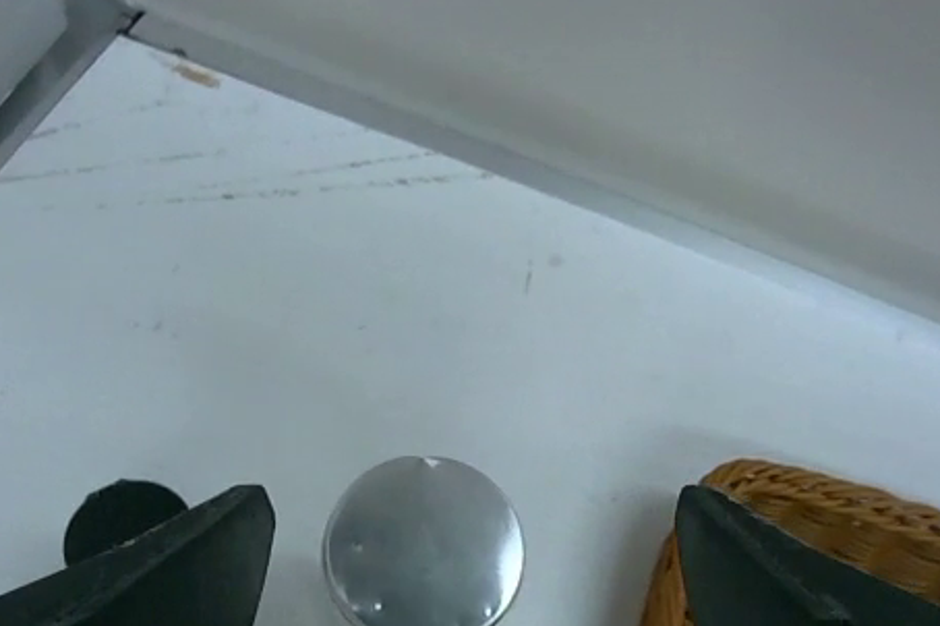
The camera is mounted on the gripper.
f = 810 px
Fingertips: closer than 20 cm to the silver cap? yes
